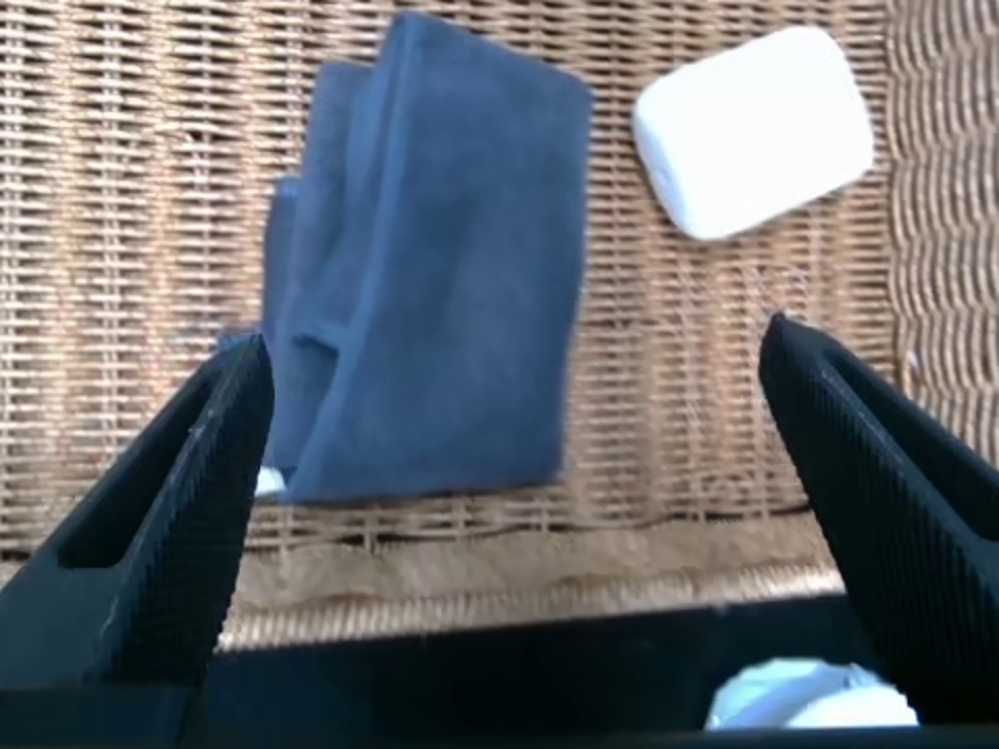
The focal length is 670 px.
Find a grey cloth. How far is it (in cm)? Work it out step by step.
Location: (425, 311)
Opposite edges: (292, 250), (579, 283)
Size in pixels = √((579 − 292)² + (283 − 250)²) = 289 px
Actual size ≈ 8.8 cm
Distance from the camera = focal length × actual size ÷ size in pixels = 670 × 8.8 ÷ 289 = 20.4 cm
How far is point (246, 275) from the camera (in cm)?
21.9
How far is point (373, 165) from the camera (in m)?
0.191
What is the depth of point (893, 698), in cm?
22.9
